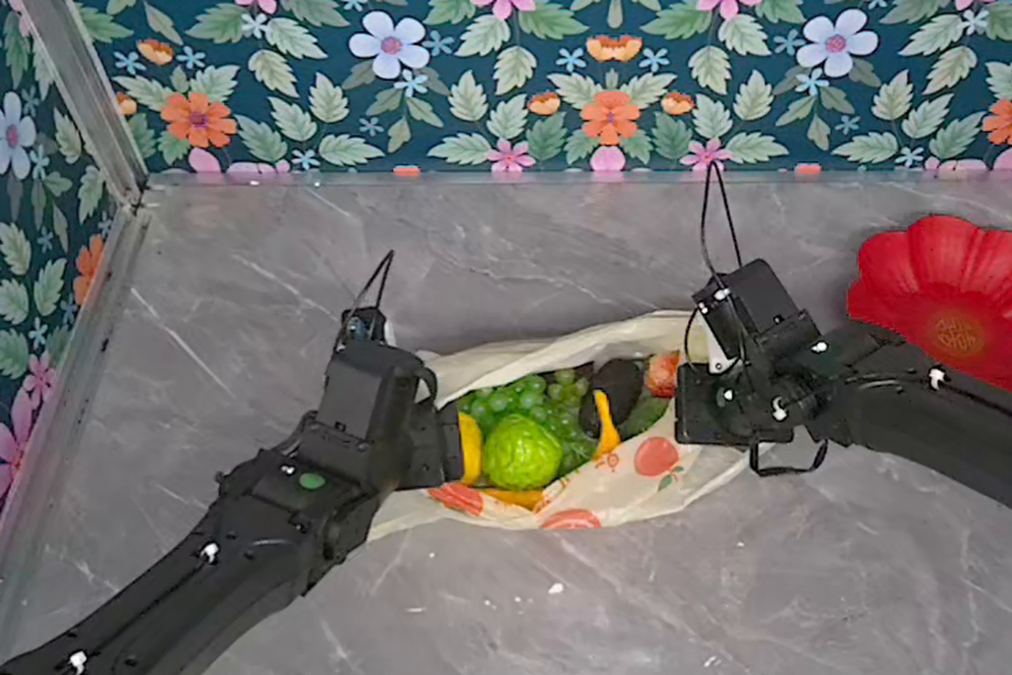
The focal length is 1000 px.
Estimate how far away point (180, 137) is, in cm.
121.2
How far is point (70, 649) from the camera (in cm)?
47.3
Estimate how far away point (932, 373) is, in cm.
61.1
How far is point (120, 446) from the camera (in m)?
1.008
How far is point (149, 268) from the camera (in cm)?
116.6
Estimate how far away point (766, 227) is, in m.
1.191
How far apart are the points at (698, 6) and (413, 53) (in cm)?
32.2
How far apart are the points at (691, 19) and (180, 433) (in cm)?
69.7
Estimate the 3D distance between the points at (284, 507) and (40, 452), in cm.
58.9
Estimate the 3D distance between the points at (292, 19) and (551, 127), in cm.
32.2
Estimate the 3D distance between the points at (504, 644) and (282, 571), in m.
0.354
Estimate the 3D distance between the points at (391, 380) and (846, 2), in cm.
69.3
